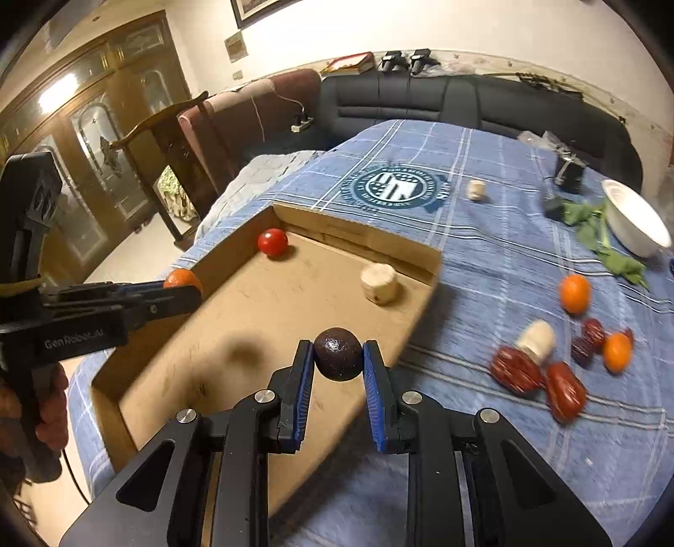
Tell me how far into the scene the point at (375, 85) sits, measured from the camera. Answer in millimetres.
1052 mm
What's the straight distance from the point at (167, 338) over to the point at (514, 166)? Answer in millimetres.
553 mm
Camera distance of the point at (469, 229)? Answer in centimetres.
25 cm
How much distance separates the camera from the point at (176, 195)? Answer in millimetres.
1765 mm
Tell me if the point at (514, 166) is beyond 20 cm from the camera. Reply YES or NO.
YES
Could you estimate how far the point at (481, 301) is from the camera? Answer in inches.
8 in
